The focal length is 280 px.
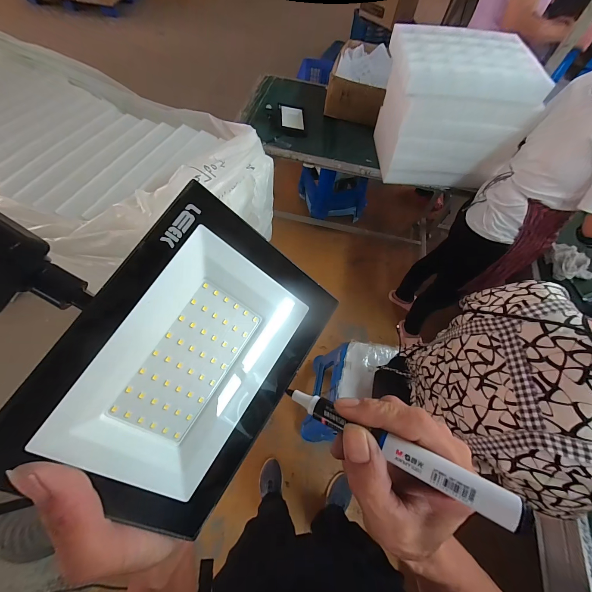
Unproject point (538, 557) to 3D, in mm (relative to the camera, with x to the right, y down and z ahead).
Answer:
(608, 655, 695)

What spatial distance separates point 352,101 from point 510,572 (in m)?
1.67

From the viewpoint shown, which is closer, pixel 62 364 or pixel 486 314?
pixel 62 364

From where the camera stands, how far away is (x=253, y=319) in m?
0.20

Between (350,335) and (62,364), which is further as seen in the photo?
(350,335)

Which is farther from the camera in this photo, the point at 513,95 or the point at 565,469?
the point at 513,95

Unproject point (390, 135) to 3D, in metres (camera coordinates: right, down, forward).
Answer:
(0.347, -0.591, 1.020)

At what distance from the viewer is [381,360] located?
982mm

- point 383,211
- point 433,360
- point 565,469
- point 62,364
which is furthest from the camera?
point 383,211

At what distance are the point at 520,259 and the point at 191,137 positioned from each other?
1.15 meters

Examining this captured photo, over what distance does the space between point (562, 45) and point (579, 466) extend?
1.51m

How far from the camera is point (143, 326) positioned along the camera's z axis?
0.533 feet

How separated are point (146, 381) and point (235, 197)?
63.9 cm

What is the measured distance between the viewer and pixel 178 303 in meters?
0.17

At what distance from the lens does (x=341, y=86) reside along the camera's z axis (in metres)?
1.21

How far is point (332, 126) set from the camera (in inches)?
51.35

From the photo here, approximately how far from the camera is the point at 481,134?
0.96 meters

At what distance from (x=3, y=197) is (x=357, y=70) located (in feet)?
5.06

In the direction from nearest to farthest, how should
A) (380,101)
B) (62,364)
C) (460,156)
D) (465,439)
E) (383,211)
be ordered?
(62,364), (465,439), (460,156), (380,101), (383,211)

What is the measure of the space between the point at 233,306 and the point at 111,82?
1.31 meters

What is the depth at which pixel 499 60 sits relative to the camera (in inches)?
34.87

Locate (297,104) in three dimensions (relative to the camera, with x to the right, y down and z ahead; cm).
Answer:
(1.0, -95.8, 138.6)

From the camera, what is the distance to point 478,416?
518 mm
